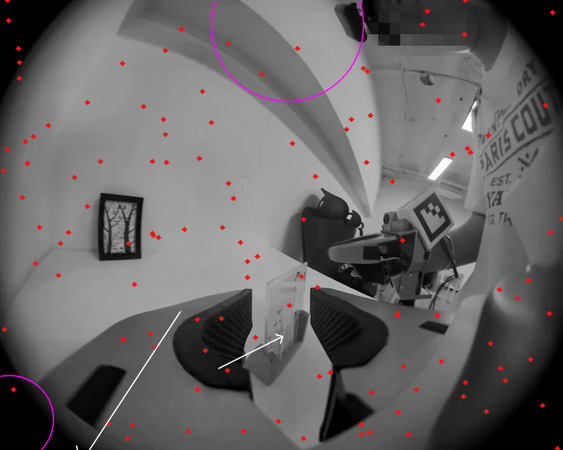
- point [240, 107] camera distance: 36.3 centimeters
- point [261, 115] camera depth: 43.2 centimeters
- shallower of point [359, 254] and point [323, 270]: point [359, 254]
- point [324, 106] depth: 50.0 centimeters
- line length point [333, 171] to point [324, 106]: 61.8 centimeters
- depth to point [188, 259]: 35.9 centimeters
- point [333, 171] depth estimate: 106.0 centimeters
